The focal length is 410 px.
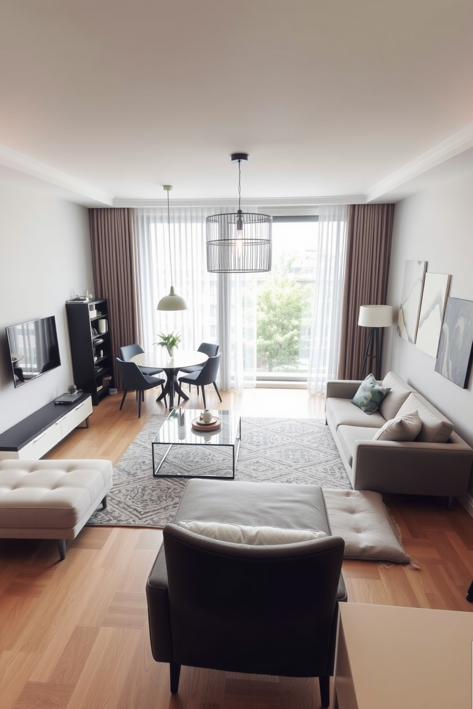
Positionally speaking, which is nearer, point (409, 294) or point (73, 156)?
point (73, 156)

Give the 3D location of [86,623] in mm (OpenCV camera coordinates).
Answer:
(-795, 1430, 2176)

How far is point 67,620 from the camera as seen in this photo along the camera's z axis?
7.23ft

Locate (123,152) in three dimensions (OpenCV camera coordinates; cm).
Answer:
(-88, -159, 321)

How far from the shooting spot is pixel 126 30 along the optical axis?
61.6 inches

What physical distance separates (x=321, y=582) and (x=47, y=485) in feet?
6.60

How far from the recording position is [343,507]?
298 centimetres

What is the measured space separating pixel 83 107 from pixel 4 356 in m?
2.33

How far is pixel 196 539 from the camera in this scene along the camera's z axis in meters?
1.49

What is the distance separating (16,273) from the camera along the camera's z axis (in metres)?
3.94

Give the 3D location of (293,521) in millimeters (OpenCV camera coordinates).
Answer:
(321, 933, 2291)

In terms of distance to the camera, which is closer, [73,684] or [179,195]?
[73,684]

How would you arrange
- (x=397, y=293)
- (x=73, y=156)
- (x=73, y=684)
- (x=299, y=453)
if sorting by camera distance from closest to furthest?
(x=73, y=684)
(x=73, y=156)
(x=299, y=453)
(x=397, y=293)

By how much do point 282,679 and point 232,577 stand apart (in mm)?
861

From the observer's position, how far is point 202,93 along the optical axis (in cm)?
213

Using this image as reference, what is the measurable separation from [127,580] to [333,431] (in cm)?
247

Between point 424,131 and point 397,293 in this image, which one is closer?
point 424,131

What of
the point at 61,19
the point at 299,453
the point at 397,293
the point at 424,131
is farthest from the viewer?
the point at 397,293

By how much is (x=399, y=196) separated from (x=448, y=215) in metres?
1.24

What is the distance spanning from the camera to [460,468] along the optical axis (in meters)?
2.98

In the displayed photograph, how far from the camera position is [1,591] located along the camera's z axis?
2.39 meters

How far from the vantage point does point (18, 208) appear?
3957mm

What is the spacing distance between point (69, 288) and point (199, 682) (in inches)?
174
